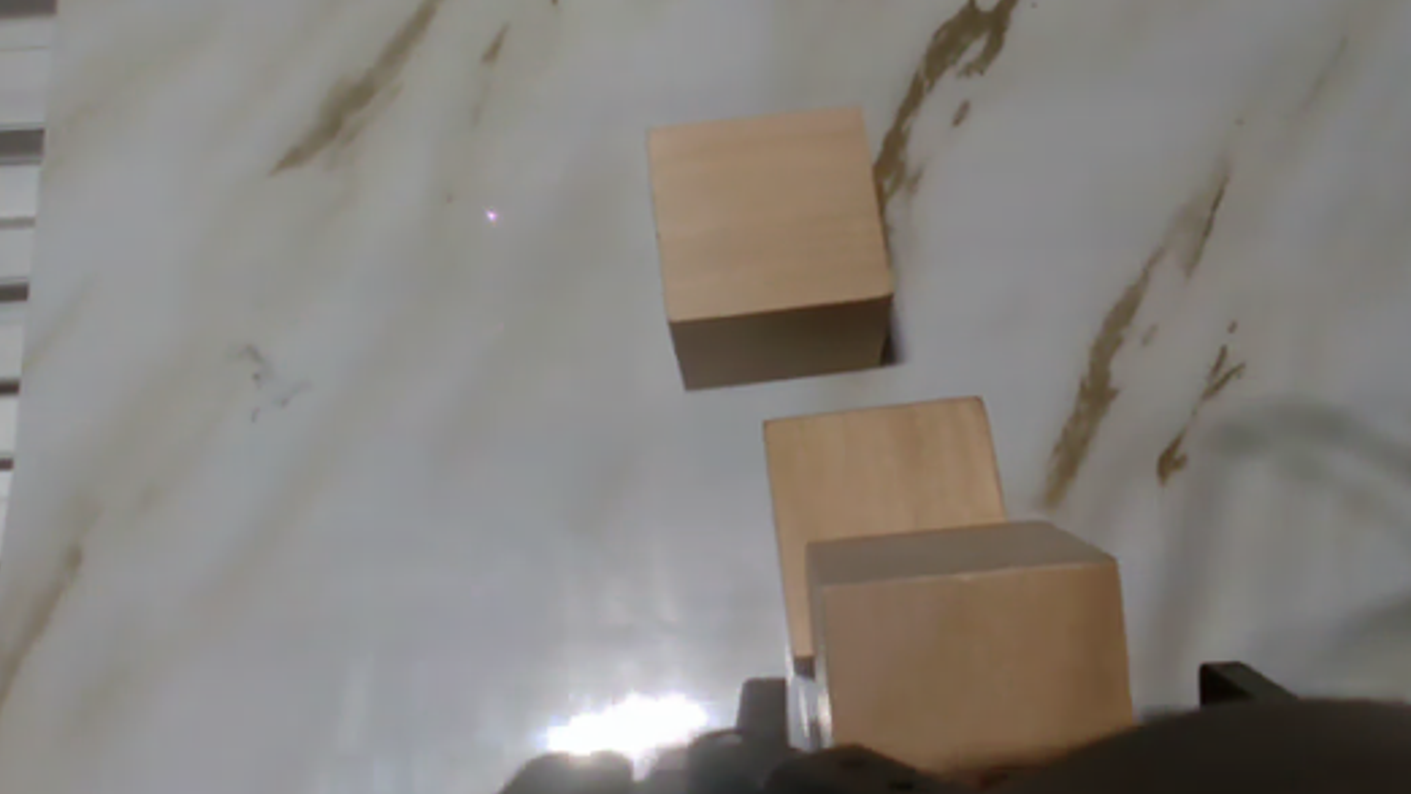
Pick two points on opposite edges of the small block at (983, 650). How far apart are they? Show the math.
Actual size ≈ 4.9 cm
Edges: (819, 667), (1123, 636)
Size in pixels = √((1123 − 819)² + (667 − 636)²) = 306 px
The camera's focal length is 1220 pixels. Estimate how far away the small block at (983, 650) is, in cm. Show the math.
Depth = focal length × actual size ÷ size in pixels = 1220 × 4.9 ÷ 306 = 19.5 cm
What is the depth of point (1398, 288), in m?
0.319
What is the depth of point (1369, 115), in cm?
33.4
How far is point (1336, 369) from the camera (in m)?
0.313
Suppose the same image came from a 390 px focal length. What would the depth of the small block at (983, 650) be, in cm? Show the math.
Depth = focal length × actual size ÷ size in pixels = 390 × 4.9 ÷ 306 = 6.2 cm
